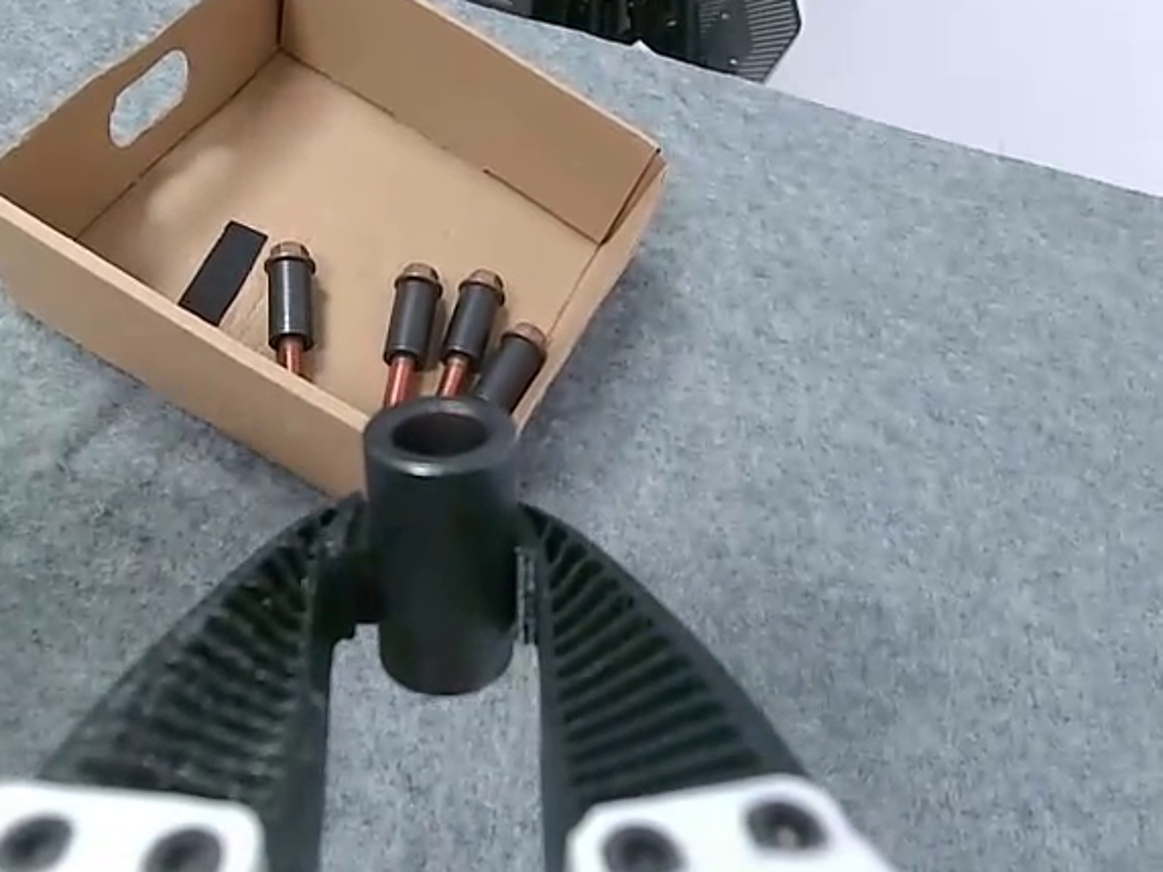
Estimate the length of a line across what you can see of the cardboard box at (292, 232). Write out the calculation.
True size ≈ 19.0 cm
Opposite edges: (184, 407), (432, 8)
Apparent size = √((432 − 184)² + (407 − 8)²) = 470 px
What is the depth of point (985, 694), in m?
0.395
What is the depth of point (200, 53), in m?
0.378
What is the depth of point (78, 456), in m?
0.336
